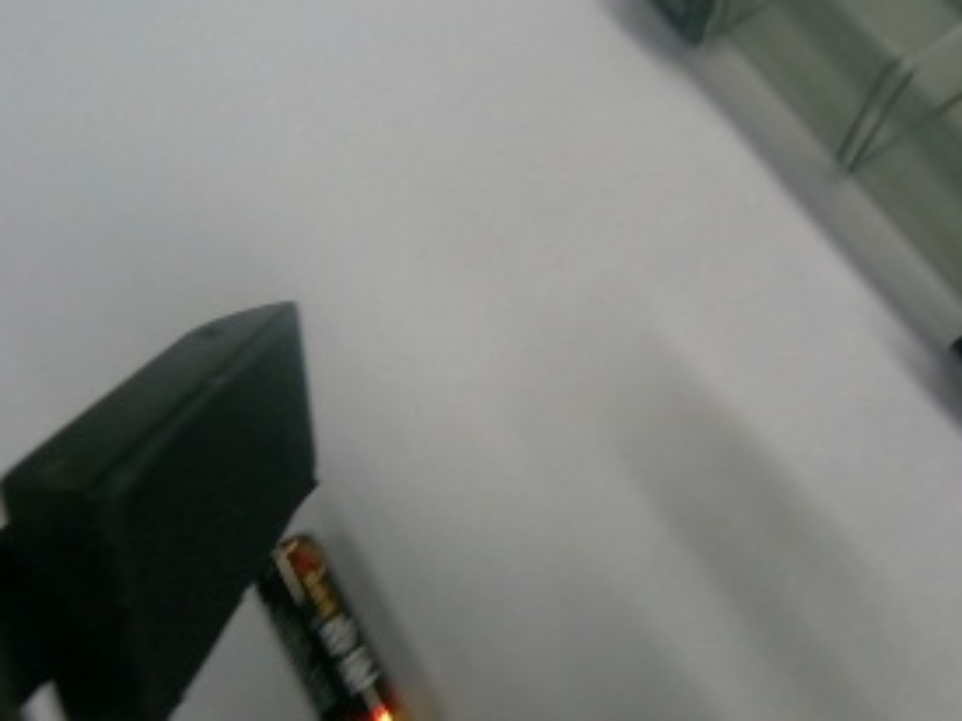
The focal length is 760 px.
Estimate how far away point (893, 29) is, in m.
0.190
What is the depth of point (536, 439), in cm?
16.3
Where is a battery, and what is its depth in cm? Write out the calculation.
Pixel: (337, 631)
Edges: (292, 655), (354, 624)
Size in pixels = √((354 - 292)² + (655 - 624)²) = 69 px
Actual size ≈ 1.3 cm
Distance = focal length × actual size / size in pixels = 760 × 1.3 / 69 = 14.3 cm
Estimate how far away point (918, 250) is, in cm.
16.9
